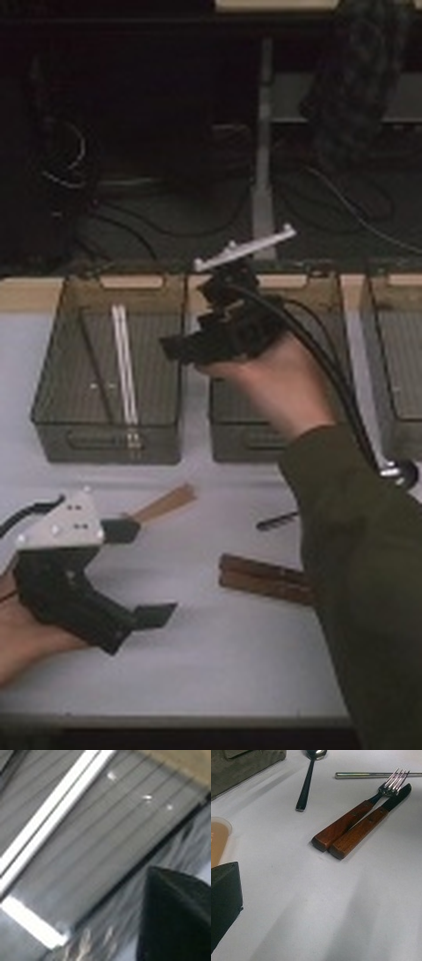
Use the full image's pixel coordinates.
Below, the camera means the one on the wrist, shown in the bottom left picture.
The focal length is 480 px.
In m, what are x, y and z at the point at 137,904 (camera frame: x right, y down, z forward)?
(0.012, 0.021, 0.213)

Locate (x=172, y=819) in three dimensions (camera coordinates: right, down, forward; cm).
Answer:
(3.6, -2.1, 29.1)

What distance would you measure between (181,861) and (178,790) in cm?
8.8

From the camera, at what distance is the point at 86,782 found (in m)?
0.301

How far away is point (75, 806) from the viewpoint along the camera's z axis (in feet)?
0.955

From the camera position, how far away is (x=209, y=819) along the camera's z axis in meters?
0.220

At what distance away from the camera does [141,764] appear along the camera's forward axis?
31.3 centimetres

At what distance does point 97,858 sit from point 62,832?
2.7cm

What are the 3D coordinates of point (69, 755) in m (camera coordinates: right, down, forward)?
(-0.024, -0.065, 0.315)

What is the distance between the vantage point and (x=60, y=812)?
28.6cm

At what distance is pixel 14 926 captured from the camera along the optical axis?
245 millimetres

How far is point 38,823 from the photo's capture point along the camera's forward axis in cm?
28.0

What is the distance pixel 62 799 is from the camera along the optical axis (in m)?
0.291

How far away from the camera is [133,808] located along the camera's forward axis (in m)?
0.293

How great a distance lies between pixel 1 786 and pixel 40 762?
3.2cm
